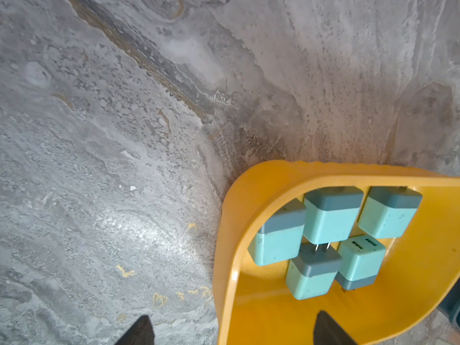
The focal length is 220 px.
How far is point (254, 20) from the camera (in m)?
0.128
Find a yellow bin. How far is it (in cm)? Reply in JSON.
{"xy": [266, 321], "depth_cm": 20.6}
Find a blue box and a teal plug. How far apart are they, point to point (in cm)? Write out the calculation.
Blue box: at (275, 245), depth ≈ 16.8 cm
Teal plug: at (361, 251), depth ≈ 21.3 cm
Gap in the image plane ≈ 9.4 cm
Depth gap = 21.3 - 16.8 = 4.5 cm
Straight-line distance = sqrt(gap in the image plane^2 + depth gap^2) = sqrt(9.4^2 + 4.5^2) = 10.4 cm
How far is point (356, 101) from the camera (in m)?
0.172
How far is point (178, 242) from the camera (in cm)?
17.5
